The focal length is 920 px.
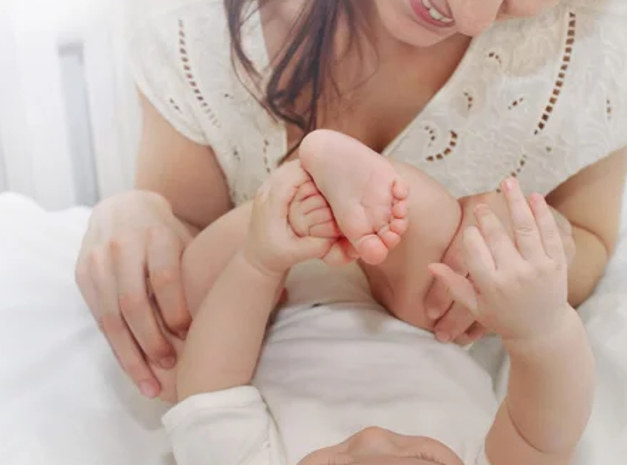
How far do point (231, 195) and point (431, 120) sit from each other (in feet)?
0.79

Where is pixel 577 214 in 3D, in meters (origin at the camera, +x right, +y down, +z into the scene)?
(0.28, -0.02, 0.99)

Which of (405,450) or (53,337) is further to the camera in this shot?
(53,337)

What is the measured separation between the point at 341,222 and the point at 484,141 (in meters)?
0.31

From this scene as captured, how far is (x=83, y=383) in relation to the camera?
0.86 metres

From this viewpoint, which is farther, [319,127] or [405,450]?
[319,127]

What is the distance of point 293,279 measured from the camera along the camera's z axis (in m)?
0.94

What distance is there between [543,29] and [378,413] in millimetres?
407

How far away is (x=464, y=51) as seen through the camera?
0.94 meters

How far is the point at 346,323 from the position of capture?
0.87m

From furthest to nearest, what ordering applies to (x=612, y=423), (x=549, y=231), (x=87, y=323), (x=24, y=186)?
1. (x=24, y=186)
2. (x=87, y=323)
3. (x=612, y=423)
4. (x=549, y=231)

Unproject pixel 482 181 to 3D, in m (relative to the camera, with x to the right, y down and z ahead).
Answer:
(0.18, -0.05, 0.99)

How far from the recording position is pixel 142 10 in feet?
3.09

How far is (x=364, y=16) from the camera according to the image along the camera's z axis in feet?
2.99

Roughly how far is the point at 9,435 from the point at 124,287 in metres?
0.16

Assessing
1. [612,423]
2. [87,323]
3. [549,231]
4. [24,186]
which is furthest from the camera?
[24,186]

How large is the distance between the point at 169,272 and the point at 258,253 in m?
0.09

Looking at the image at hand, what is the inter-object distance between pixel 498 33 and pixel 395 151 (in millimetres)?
154

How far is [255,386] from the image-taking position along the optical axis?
2.75 ft

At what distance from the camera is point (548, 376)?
0.69m

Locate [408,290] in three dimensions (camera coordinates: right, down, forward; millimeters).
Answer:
(87, 53, 851)

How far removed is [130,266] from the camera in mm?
812
